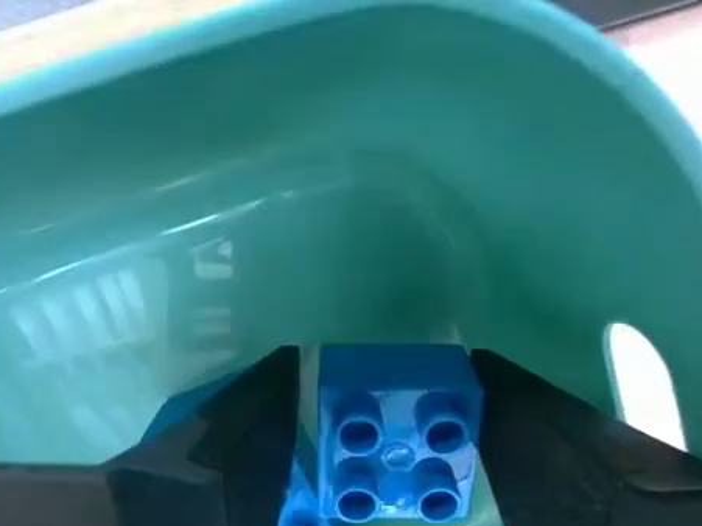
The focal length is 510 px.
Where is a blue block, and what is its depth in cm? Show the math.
Position in the image: (400, 394)
Endpoints: (400, 346), (400, 517)
Size in pixels = 517 - 346 = 171 px
Real size ≈ 3.3 cm
Distance = focal length × real size / size in pixels = 510 × 3.3 / 171 = 9.8 cm
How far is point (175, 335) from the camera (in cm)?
13.4
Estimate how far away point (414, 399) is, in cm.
9.2
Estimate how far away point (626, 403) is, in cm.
14.1
